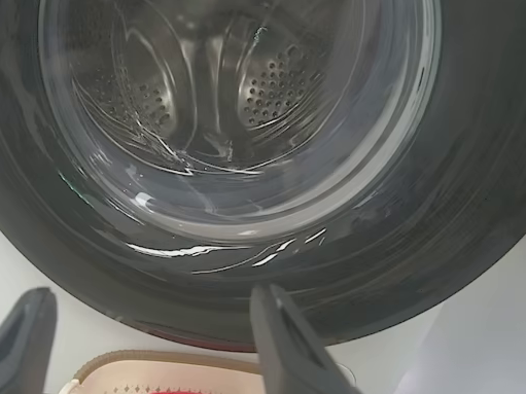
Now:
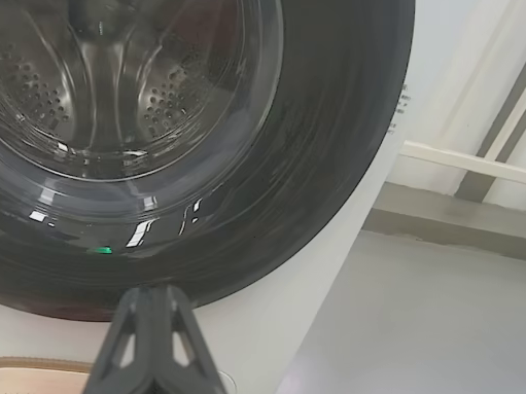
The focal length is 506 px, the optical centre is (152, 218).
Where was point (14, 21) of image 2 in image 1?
[124, 31]
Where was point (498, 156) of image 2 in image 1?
out of view
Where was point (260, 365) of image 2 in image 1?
[380, 358]
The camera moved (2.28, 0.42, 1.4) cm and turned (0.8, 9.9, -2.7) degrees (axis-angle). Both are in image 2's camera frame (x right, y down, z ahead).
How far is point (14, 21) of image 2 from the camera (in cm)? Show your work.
In image 1: (124, 31)
Lens distortion: small
Without the rotation = (124, 31) rotated by (-0.8, -9.9, 2.7) degrees = (44, 32)
Disparity in x = 44 − 14 = 30 px
Pixels from centre = 44 − 152 = -108 px
Depth = (focal length × move right − pixels from centre × move ahead) ÷ disparity = (506 × 2.28 − (-108) × 1.4) ÷ 30 = (1153.68 − (-151.2)) ÷ 30 = 1304.88 ÷ 30 = 43.5 cm
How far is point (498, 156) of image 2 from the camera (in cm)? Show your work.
In image 1: out of view, so can't triangulate
Depth by eye ≈ 154.8 cm
